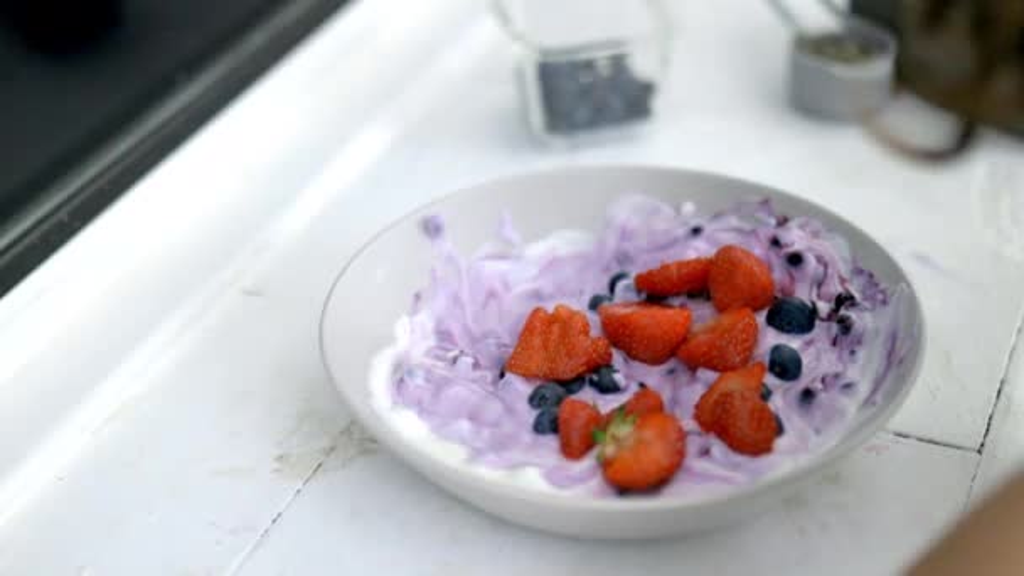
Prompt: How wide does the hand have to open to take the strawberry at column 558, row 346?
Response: approximately 3.4 centimetres

